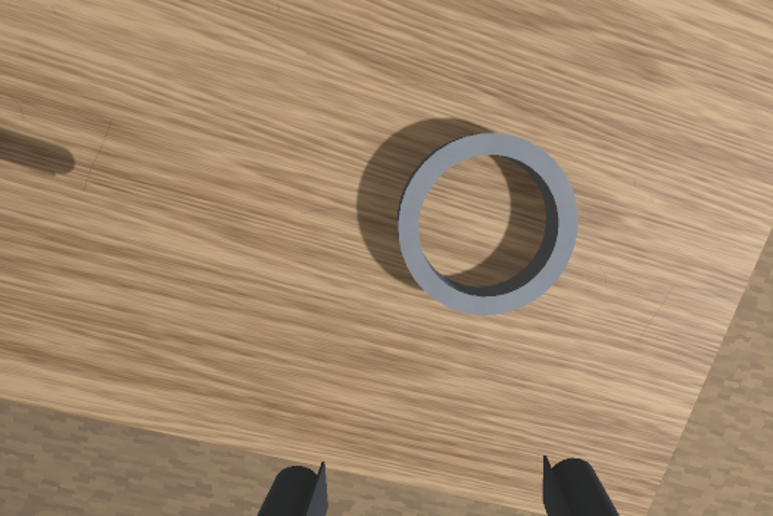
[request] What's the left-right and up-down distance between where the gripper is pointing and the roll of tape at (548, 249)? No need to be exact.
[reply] 7 centimeters to the right / 3 centimeters up
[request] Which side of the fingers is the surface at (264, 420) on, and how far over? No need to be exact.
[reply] 10 centimeters to the left
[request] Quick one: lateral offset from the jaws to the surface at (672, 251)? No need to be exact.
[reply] 15 centimeters to the right
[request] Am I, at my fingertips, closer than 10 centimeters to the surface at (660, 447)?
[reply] nope
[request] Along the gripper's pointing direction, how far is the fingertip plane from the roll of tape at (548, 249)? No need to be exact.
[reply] 19 centimeters
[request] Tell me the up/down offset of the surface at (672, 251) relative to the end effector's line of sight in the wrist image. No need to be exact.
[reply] 3 centimeters up
